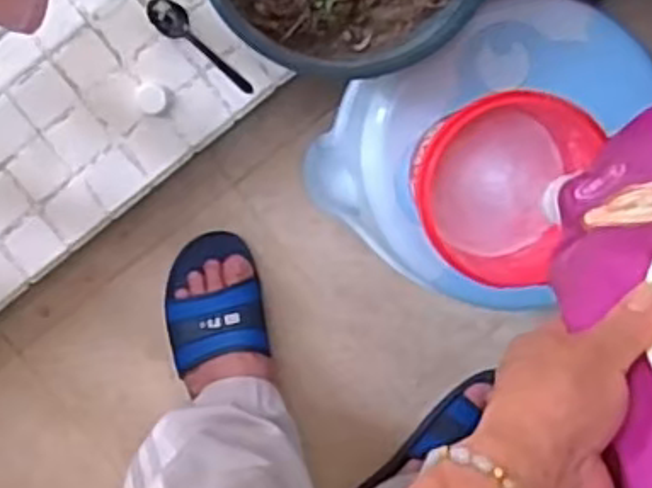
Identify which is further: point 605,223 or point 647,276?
point 605,223

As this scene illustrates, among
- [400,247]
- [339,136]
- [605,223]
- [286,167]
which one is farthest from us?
[286,167]

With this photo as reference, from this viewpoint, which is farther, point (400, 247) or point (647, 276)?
point (400, 247)

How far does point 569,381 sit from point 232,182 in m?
0.698

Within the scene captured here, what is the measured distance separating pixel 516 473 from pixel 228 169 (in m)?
0.726

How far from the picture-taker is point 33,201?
91.2cm

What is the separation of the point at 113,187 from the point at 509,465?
0.630 metres

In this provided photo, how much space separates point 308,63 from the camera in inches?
29.51

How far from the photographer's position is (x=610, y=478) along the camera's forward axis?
1.372ft

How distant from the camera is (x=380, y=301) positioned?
1102mm

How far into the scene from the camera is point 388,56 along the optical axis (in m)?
0.763

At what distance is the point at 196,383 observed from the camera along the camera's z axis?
104.5 cm

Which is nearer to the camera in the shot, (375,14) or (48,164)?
(375,14)

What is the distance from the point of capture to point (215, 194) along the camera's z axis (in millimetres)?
1064

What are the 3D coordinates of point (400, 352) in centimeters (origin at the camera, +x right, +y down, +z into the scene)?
(8.5, 12.5, 111.9)

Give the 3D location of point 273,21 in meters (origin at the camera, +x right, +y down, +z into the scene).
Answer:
(-0.044, -0.185, 0.786)

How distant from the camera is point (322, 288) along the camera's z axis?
3.641ft

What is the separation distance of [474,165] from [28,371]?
59.9 centimetres

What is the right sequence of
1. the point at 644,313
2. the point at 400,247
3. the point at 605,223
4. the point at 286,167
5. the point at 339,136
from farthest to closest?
the point at 286,167 → the point at 339,136 → the point at 400,247 → the point at 605,223 → the point at 644,313

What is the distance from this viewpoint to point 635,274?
0.485 meters

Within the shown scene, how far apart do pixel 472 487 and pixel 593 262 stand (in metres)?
0.190

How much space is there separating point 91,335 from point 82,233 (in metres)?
0.193

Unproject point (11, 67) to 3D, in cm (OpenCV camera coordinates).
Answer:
(-30.1, -16.9, 88.7)
